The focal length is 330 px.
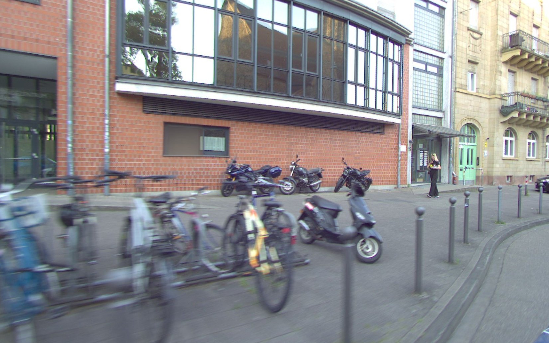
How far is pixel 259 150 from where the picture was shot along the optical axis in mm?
12303

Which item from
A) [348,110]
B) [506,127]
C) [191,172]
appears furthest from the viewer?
[506,127]

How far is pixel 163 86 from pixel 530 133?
2442cm

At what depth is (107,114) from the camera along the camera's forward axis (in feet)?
32.0

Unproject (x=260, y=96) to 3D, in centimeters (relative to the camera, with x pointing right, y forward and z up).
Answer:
(-46, 1122, 244)

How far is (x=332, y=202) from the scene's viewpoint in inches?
204

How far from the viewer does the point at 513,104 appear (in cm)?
1970

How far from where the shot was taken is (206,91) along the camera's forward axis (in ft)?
34.5

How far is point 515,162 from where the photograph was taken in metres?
21.1

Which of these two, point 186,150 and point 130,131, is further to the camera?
point 186,150

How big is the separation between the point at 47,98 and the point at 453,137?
18861 millimetres

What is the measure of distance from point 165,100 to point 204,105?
49.6 inches

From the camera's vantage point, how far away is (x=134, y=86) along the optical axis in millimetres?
9751

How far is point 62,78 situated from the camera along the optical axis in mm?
9283

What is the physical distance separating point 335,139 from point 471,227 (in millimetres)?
7507

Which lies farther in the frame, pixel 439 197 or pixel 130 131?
pixel 439 197

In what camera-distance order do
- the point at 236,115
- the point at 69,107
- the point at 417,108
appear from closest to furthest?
the point at 69,107, the point at 236,115, the point at 417,108

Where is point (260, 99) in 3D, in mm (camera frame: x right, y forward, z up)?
(-470, 11256, 2343)

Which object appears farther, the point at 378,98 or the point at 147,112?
the point at 378,98

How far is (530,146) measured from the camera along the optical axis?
73.9ft

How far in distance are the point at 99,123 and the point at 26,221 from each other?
7.56 metres

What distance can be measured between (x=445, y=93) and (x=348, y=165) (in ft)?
30.5

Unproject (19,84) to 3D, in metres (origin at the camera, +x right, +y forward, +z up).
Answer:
(-9.59, 12.85, 3.17)
